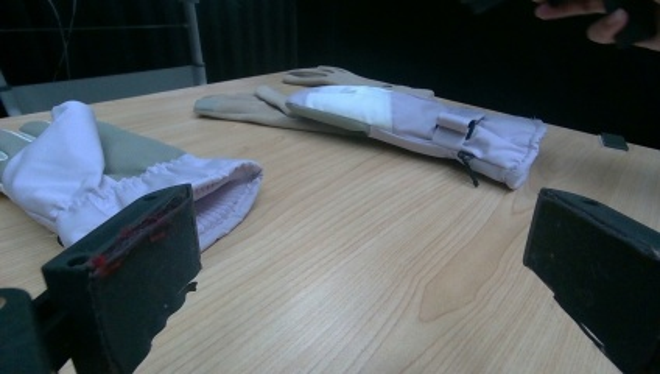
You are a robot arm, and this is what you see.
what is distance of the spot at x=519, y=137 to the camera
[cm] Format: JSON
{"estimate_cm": 26.7}
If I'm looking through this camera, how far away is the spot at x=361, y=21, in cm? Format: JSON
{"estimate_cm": 74.4}
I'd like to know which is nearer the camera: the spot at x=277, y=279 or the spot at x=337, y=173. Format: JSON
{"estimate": "spot at x=277, y=279"}
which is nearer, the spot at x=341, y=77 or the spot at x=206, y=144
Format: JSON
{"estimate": "spot at x=206, y=144"}
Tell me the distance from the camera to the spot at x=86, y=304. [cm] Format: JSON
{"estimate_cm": 5.5}
